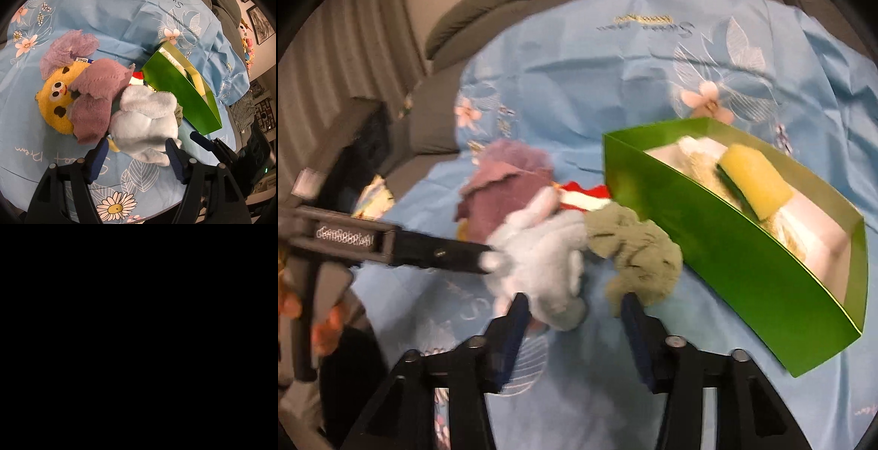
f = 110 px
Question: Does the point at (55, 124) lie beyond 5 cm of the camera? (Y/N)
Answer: Y

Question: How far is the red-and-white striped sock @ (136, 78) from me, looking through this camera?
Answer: Depth: 20.4 cm.

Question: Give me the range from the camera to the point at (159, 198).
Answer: It's about 15.2 cm away.

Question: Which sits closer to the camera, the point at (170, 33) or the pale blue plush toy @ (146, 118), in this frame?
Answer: That would be the pale blue plush toy @ (146, 118).

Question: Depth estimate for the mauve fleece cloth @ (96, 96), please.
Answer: Around 8.4 cm.

